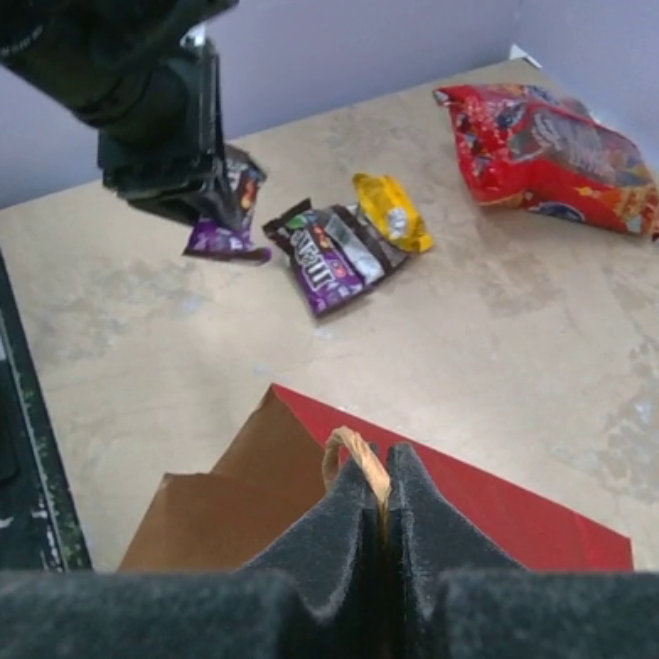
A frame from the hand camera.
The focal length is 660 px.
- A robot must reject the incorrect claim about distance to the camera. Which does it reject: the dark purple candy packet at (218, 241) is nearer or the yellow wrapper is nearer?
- the yellow wrapper is nearer
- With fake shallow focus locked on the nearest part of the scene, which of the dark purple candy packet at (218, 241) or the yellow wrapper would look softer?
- the yellow wrapper
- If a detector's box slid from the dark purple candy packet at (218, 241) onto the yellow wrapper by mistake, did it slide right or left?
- right
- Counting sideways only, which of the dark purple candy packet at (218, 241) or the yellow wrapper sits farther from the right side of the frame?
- the dark purple candy packet
